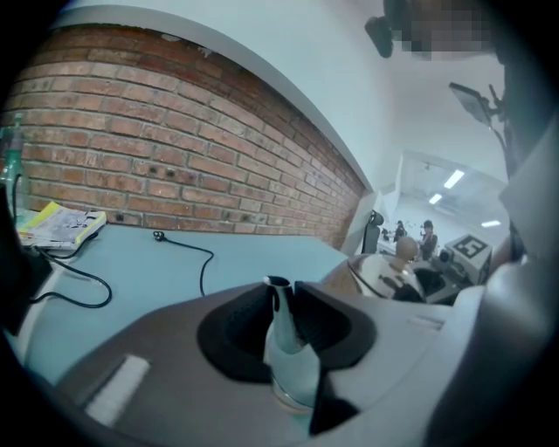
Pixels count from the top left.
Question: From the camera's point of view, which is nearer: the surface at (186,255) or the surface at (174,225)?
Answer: surface at (186,255)

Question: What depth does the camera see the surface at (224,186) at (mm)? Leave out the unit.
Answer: 478

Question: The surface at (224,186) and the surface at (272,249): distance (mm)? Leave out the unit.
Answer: 330

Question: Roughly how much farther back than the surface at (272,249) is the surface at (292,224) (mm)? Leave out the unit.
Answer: 251

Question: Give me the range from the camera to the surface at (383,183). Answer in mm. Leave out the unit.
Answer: 1332

